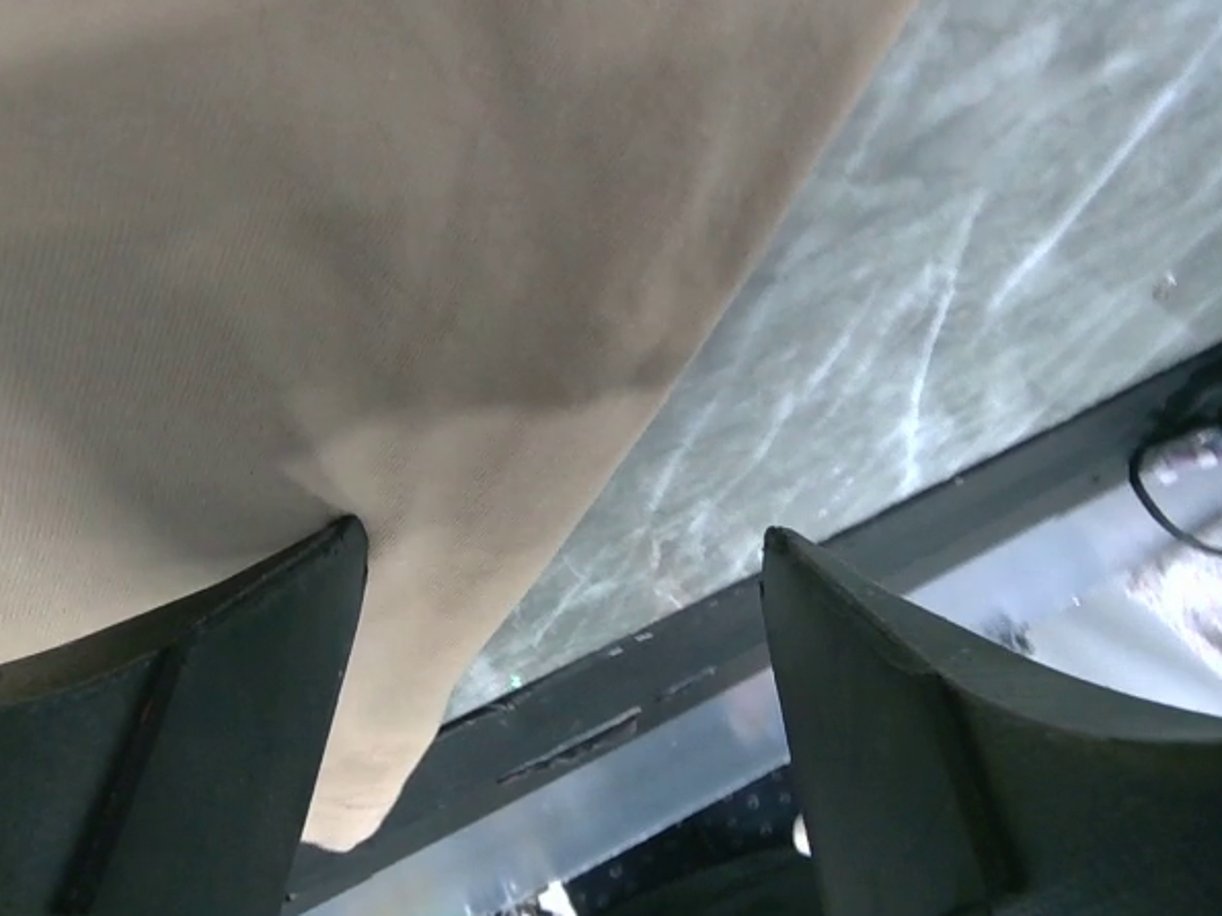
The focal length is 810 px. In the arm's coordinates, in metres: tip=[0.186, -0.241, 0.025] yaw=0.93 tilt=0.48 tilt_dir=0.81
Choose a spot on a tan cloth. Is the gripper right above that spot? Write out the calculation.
Tan cloth: at (317, 235)
Where the gripper would land: (530, 489)
Gap right in the image ~ -0.022 m
Gap up in the image ~ 0.067 m
Image right, in the arm's axes = (cos(yaw), sin(yaw)) = (cos(0.93), sin(0.93)) = (0.598, 0.802)
Image up, in the arm's axes = (-sin(yaw), cos(yaw)) = (-0.802, 0.598)
Move = gap right * image right + gap up * image up = -0.022 * (0.598, 0.802) + 0.067 * (-0.802, 0.598) = (-0.067, 0.022) m
Goal = tip + move = (0.186, -0.241) + (-0.067, 0.022) = (0.119, -0.219) m
Distance to move = sqrt((-0.067)**2 + 0.022**2) = 0.071 m
Lined up (within 0.02 m)? 0.071 >= 0.02, so no
